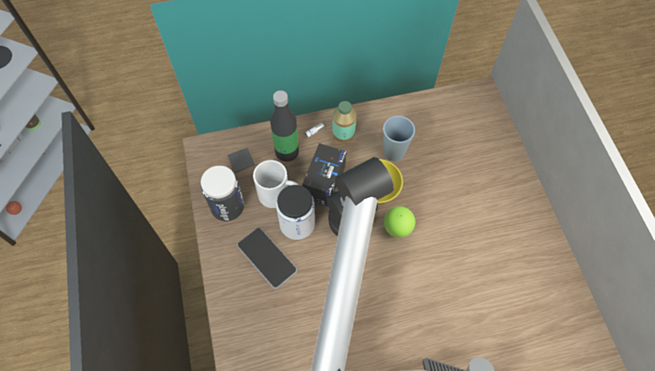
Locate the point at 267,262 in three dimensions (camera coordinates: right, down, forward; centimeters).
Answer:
(-13.4, 17.2, 127.6)

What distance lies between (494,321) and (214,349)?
602mm

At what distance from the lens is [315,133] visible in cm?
143.9

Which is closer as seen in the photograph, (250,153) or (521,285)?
(521,285)

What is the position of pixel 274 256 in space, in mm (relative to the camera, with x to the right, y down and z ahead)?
(-119, 161, 1282)

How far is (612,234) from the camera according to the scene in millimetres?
1129

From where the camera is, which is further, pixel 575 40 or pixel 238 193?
pixel 575 40

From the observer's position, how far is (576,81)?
1164 mm

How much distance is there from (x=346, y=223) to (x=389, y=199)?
0.293m

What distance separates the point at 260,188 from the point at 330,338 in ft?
1.285

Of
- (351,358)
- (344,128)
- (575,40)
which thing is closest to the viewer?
(351,358)

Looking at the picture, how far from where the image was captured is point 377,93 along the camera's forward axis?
2012 millimetres

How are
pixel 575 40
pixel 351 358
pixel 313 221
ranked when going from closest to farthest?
pixel 351 358
pixel 313 221
pixel 575 40

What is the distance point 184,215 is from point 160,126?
0.444 m

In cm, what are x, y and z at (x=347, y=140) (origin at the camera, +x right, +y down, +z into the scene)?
(4.9, -11.3, 142.0)

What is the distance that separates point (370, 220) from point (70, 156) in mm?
652

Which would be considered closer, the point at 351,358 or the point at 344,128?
the point at 351,358

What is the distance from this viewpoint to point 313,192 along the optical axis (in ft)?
4.294

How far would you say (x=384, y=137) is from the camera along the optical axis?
133.3 centimetres

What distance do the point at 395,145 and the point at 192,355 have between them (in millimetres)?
1173

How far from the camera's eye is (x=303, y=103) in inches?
76.97

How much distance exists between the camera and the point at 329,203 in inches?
49.19

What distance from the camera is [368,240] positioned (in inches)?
42.17
